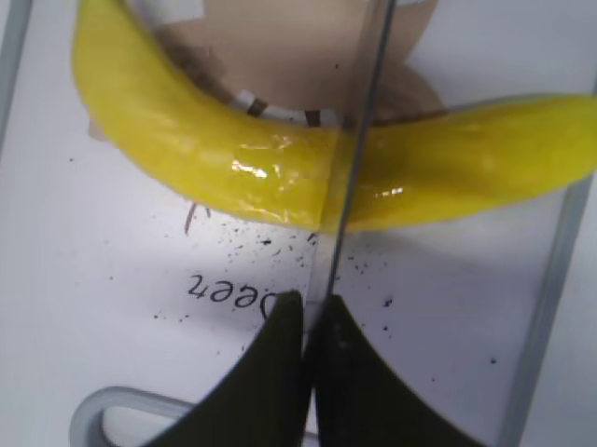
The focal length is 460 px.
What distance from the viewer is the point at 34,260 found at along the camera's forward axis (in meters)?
0.173

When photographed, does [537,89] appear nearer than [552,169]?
No

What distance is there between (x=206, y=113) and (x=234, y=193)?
2.5cm

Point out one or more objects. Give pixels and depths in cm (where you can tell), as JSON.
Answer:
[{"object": "banana", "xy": [215, 155], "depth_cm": 13.5}, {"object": "blade", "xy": [350, 168]}]

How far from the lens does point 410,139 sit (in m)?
0.137

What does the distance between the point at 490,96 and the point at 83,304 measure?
16.9cm

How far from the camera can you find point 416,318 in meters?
0.172

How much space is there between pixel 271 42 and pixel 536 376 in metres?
0.158

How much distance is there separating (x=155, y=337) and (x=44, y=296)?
0.045 m

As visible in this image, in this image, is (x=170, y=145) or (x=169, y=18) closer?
(x=170, y=145)

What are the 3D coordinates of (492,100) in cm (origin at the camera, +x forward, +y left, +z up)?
(16.7, -6.9, 4.0)

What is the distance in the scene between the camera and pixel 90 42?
0.140 m

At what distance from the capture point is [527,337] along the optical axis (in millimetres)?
172

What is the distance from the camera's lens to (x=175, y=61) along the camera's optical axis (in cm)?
16.5

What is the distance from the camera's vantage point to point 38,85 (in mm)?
168

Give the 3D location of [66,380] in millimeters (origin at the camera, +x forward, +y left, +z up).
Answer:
(177, 90, -65)

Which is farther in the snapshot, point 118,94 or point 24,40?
point 24,40

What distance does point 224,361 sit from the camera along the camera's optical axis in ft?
0.573
